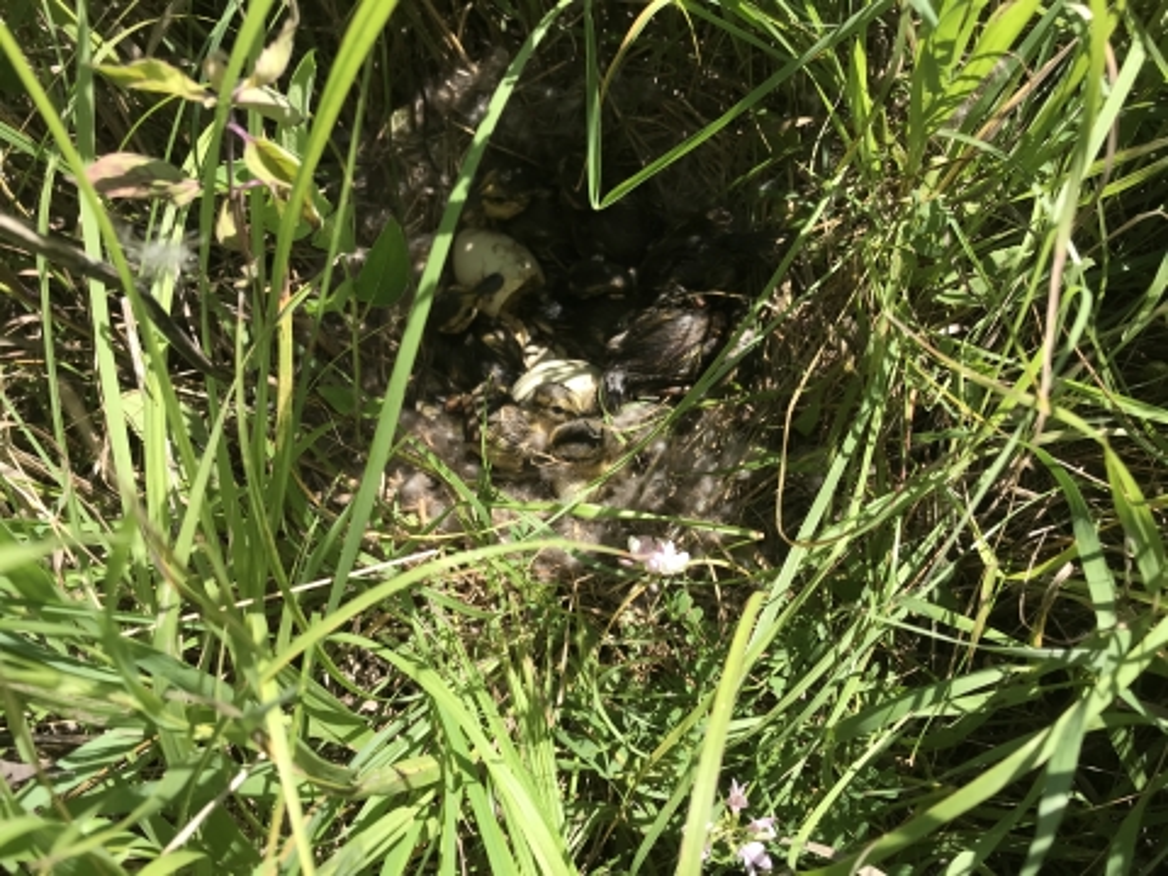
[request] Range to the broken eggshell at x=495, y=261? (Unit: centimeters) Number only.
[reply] 82.8
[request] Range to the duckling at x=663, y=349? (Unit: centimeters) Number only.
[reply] 82.1
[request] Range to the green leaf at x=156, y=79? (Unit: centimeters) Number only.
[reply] 56.4
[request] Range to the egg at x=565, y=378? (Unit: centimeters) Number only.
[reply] 81.9
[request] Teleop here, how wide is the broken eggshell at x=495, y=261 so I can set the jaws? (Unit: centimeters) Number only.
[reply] 4.3
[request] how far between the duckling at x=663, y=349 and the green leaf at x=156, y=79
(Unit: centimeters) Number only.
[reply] 33.9
